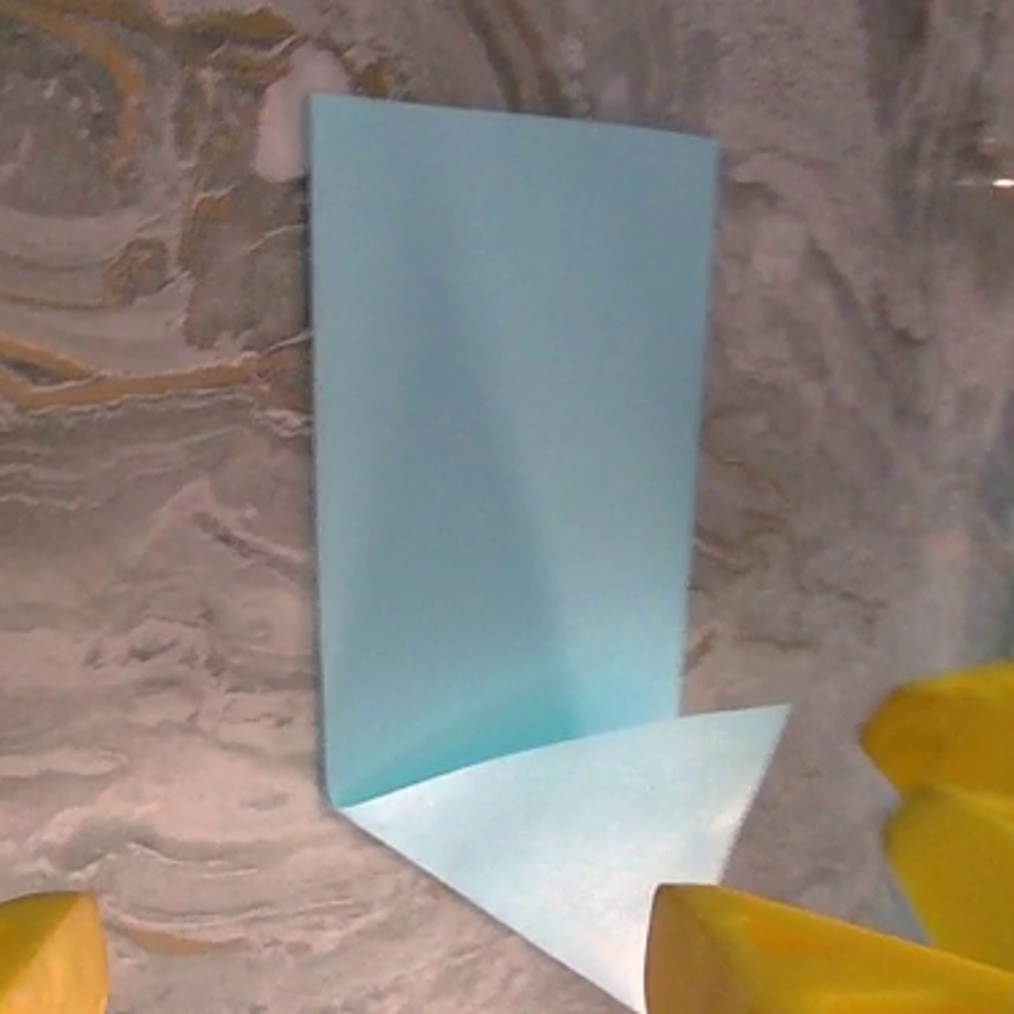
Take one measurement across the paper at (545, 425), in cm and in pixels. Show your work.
Actual span ~ 16.3 cm
Edge pixels: (538, 119), (558, 958)
Span in the image = sqrt((558 - 538)**2 + (958 - 119)**2) = 839 px
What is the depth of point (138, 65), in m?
0.12
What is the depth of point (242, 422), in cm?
14.0
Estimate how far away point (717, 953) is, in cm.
7.6
